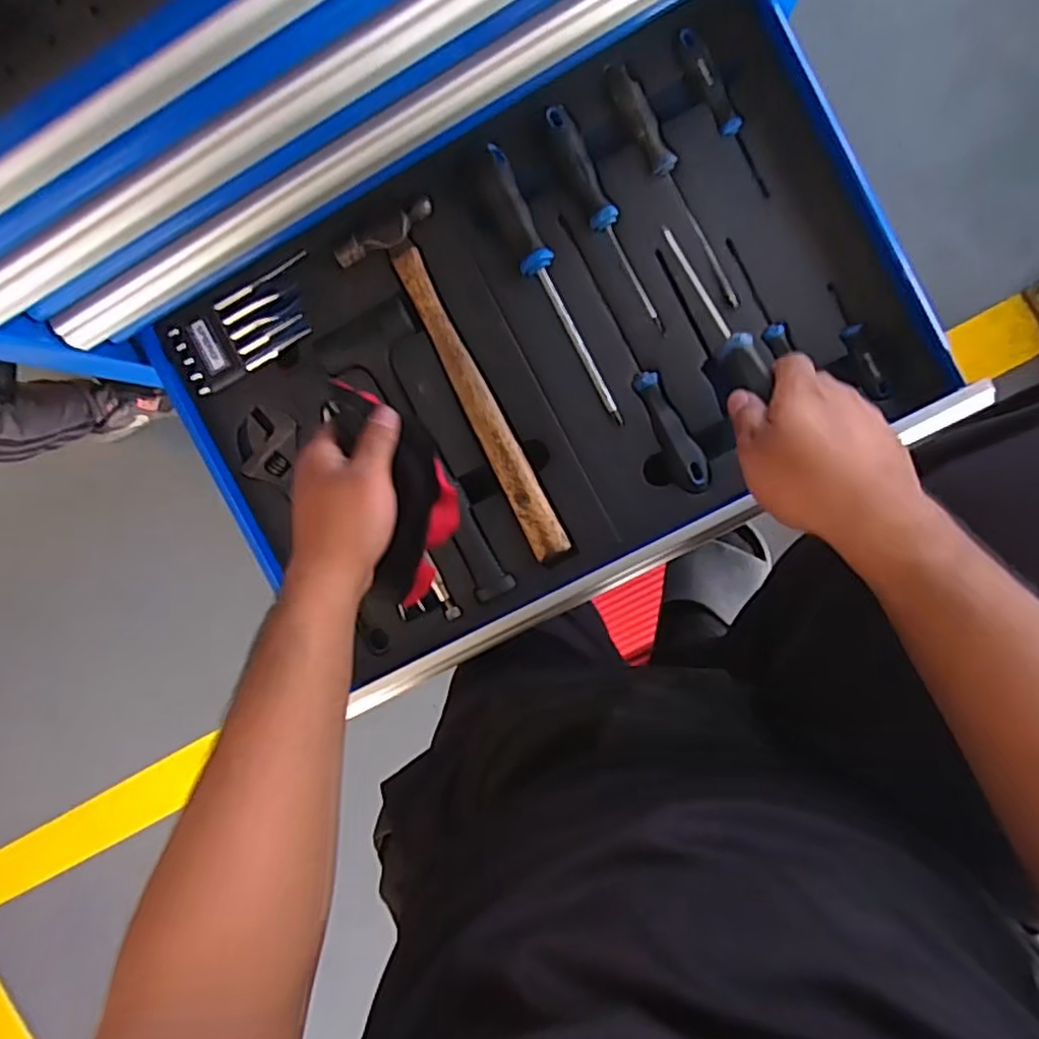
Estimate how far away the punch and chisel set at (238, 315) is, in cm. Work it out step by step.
Edge pixels: (162, 338), (307, 255)
Actual size across the view ≈ 15.1 cm
Size in pixels = √((307 - 162)² + (338 - 255)²) = 167 px
Focal length ≈ 680 px
Depth = focal length · actual size / size in pixels = 680 · 15.1 / 167 = 61.5 cm
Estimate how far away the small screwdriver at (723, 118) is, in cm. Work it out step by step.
Edge pixels: (680, 30), (765, 197)
Actual size across the view ≈ 15.4 cm
Size in pixels = √((765 - 680)² + (197 - 30)²) = 187 px
Depth = focal length · actual size / size in pixels = 680 · 15.4 / 187 = 56.0 cm
